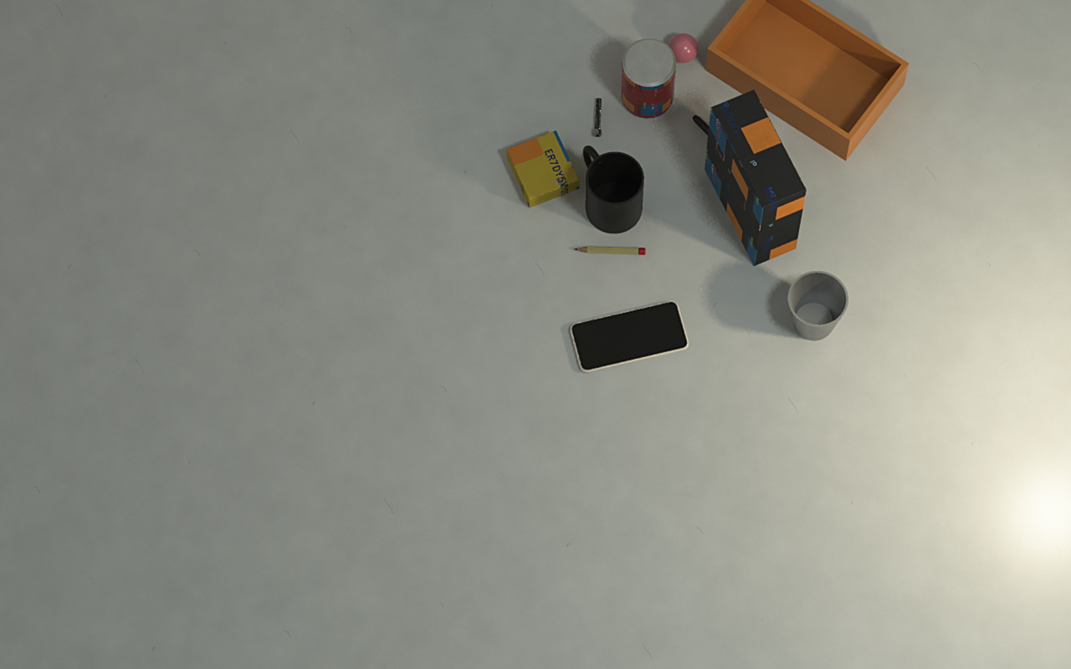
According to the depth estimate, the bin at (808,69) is 4.31 m from the camera.
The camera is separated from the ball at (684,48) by 4.28 m.
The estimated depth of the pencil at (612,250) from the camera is 4.21 m.
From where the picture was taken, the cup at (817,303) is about 4.18 m away.
